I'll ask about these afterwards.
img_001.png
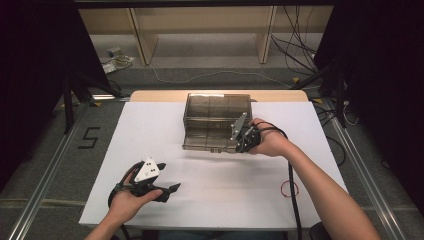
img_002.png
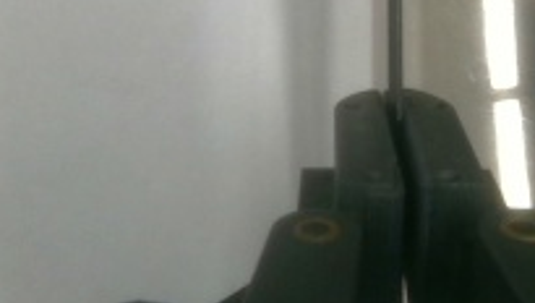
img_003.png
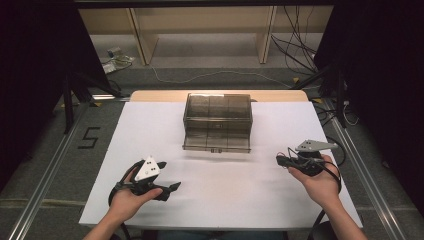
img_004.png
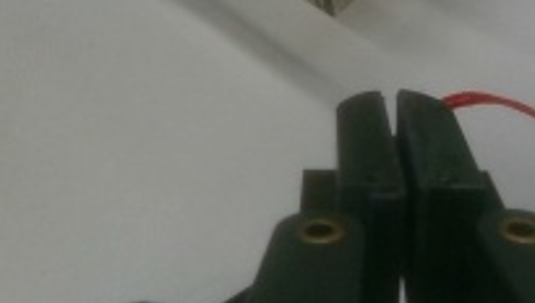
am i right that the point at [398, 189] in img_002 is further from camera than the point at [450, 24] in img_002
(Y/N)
N.
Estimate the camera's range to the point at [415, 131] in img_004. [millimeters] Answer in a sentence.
From the lens, the point at [415, 131] in img_004 is about 88 millimeters away.
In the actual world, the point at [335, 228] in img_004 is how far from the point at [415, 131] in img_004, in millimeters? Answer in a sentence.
The straight-line distance between the point at [335, 228] in img_004 and the point at [415, 131] in img_004 is 25 millimeters.
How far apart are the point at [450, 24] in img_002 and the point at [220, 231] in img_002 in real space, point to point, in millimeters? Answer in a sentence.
In the real scene, the point at [450, 24] in img_002 and the point at [220, 231] in img_002 are separated by 83 millimeters, point to point.
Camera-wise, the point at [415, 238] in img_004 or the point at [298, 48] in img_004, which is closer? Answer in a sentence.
The nearer to the camera, of the point at [415, 238] in img_004 and the point at [298, 48] in img_004, is the point at [415, 238] in img_004.
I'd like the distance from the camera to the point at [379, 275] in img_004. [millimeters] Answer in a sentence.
The camera is separated from the point at [379, 275] in img_004 by 79 millimeters.
